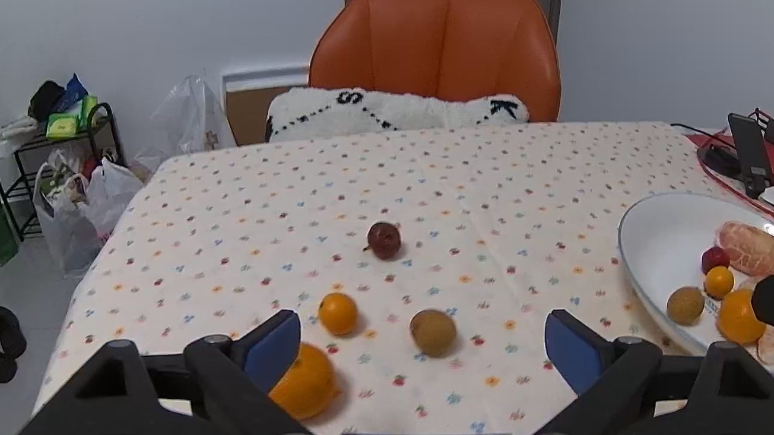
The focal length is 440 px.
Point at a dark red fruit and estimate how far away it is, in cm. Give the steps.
Position in the image: (384, 240)
Edges: (384, 221), (384, 260)
Apparent size = 260 - 221 = 39 px
True size ≈ 2.8 cm
Depth = focal length × true size / apparent size = 440 × 2.8 / 39 = 31.6 cm
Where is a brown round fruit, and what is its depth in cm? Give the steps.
Position in the image: (432, 333)
Edges: (433, 308), (433, 358)
Apparent size = 358 - 308 = 50 px
True size ≈ 2.9 cm
Depth = focal length × true size / apparent size = 440 × 2.9 / 50 = 25.5 cm
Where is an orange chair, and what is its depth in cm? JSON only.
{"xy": [435, 51], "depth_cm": 81.5}
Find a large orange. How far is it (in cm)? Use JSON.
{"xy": [305, 379], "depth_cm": 19.4}
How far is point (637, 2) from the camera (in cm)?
119.2
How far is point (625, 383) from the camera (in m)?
0.078
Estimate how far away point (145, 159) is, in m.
1.413
